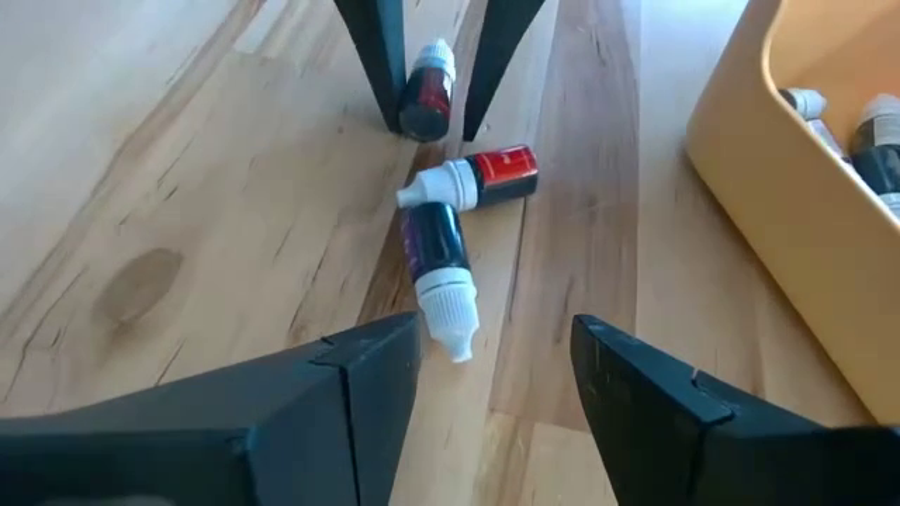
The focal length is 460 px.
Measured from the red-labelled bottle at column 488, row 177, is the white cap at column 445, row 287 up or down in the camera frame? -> Down.
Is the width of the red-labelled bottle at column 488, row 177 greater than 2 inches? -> Nope.
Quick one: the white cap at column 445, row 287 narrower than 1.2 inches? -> Yep.
